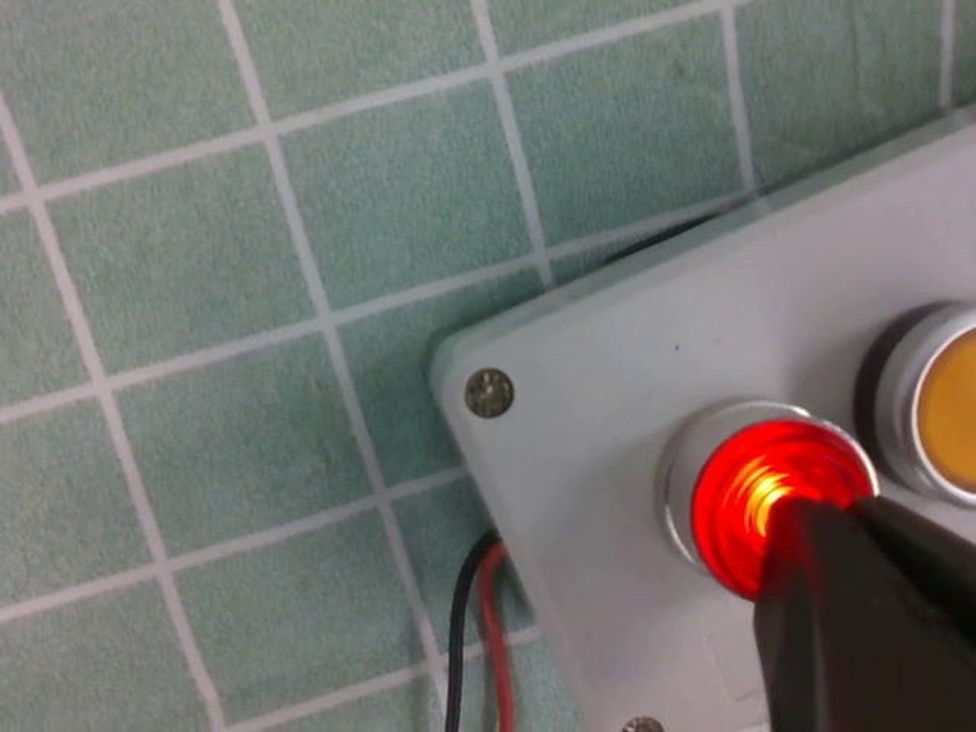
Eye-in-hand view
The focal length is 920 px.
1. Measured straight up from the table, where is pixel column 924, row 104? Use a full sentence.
Measured up from the table, pixel column 924, row 104 is at 0 mm.
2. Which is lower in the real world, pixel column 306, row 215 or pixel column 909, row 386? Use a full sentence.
Of pixel column 306, row 215 and pixel column 909, row 386, pixel column 306, row 215 is lower.
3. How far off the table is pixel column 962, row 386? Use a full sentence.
Measured up from the table, pixel column 962, row 386 is at 77 mm.
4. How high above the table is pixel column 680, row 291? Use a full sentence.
Measured up from the table, pixel column 680, row 291 is at 65 mm.
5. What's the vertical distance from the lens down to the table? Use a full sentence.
The camera is 193 mm above the table.
